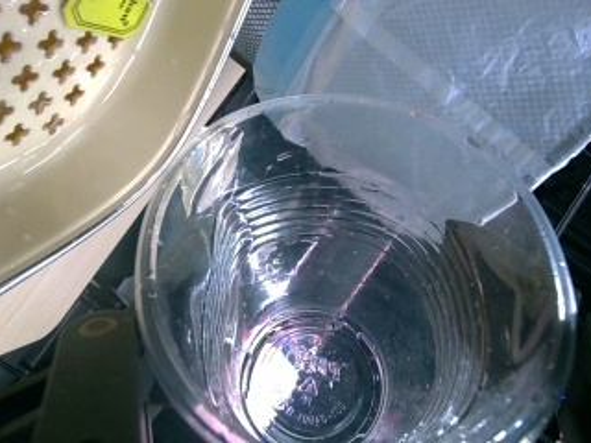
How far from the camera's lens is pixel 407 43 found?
19.5cm

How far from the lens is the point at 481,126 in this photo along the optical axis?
0.643 feet

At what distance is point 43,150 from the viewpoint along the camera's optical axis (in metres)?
0.124

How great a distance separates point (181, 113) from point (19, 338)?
44.7cm

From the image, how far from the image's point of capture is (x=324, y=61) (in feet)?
0.736

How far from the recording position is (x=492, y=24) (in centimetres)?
18.1

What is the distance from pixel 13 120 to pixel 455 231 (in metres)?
0.127

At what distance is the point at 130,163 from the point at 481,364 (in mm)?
125

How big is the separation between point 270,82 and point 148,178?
0.474 feet

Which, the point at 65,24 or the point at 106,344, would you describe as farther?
the point at 65,24

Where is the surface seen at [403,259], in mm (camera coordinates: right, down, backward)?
(39, 14, -145)

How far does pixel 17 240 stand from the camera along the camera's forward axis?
0.359ft

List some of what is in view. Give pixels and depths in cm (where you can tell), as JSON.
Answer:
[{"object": "tray", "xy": [47, 139], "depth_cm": 12.3}, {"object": "blue bag", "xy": [479, 74], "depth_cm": 18.8}, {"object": "cup", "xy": [351, 277]}]

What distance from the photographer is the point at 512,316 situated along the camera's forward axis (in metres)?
0.092

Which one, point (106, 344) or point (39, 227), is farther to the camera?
point (39, 227)

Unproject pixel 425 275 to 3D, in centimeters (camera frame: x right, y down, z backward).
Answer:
(4.4, 1.9, -13.6)

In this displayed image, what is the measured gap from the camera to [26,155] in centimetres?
11.9

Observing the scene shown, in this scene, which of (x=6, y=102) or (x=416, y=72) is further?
(x=416, y=72)
